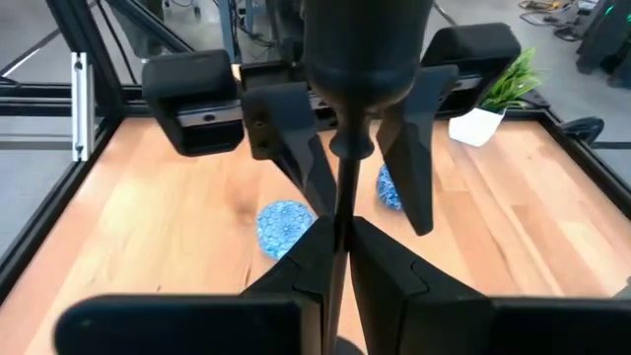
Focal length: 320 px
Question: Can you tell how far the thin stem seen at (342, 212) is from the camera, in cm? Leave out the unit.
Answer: 10.1

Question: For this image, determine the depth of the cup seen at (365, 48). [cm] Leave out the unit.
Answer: 6.9

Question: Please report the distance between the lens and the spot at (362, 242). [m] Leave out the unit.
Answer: 0.087

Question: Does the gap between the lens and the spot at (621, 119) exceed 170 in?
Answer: Nope

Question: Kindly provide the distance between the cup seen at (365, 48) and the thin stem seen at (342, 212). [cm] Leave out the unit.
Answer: 5.1

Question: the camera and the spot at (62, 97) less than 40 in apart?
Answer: Yep

